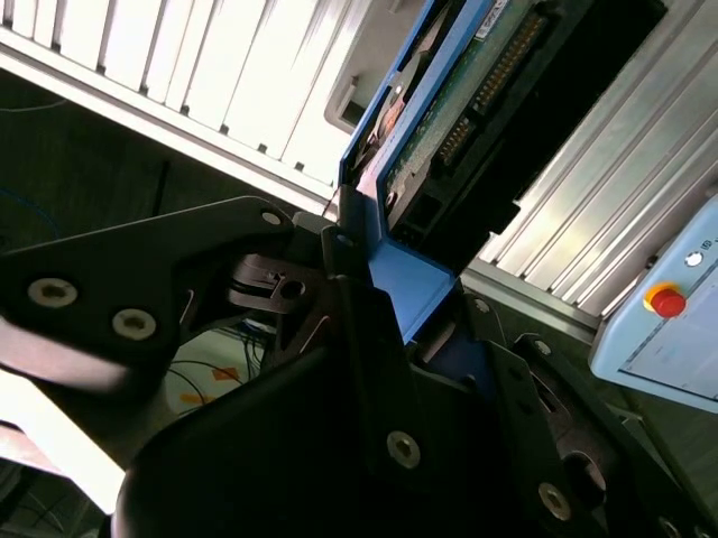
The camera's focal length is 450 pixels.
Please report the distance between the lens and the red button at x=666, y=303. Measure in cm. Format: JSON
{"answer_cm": 44.9}
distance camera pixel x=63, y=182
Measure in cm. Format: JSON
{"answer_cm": 134.7}
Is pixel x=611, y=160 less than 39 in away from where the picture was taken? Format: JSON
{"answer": true}
